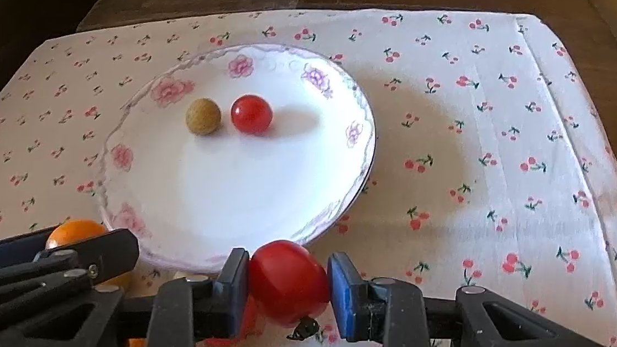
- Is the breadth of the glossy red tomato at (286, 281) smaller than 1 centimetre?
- No.
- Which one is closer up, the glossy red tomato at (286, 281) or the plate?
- The glossy red tomato.
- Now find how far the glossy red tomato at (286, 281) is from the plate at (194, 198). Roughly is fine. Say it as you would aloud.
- Fifteen centimetres.
